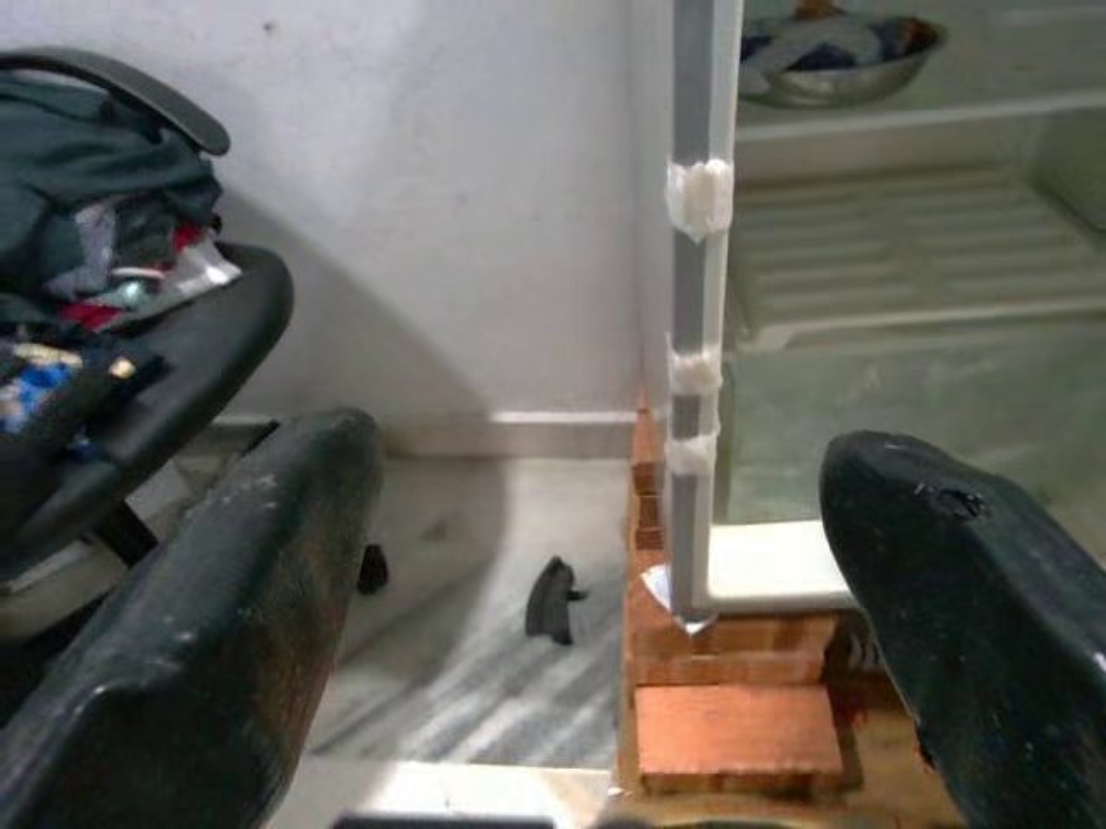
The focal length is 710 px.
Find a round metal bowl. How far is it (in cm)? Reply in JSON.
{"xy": [826, 87], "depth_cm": 44.9}
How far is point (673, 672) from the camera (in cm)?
76.0
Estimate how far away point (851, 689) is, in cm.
80.6
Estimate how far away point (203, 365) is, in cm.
67.8
